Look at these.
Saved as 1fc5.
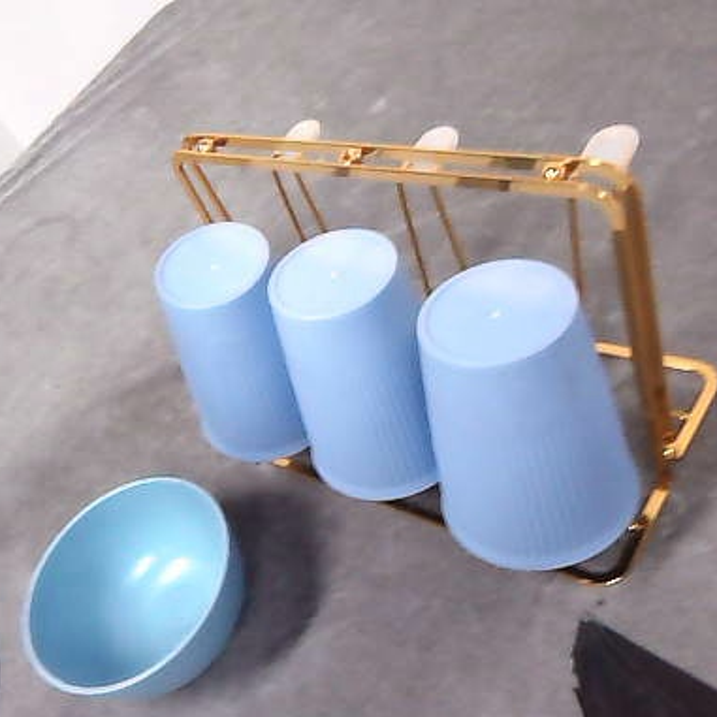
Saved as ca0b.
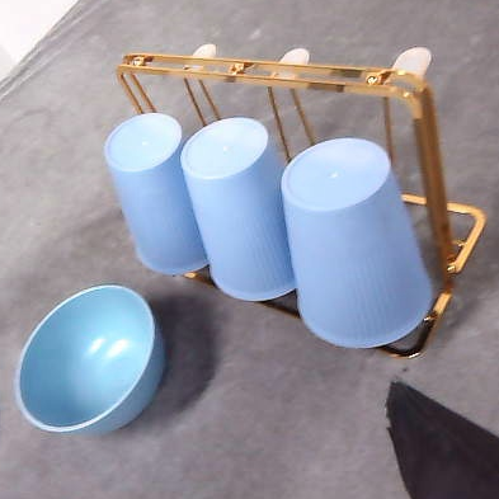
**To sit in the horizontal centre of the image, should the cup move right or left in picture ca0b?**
Left.

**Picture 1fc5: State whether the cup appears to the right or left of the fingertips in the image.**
Right.

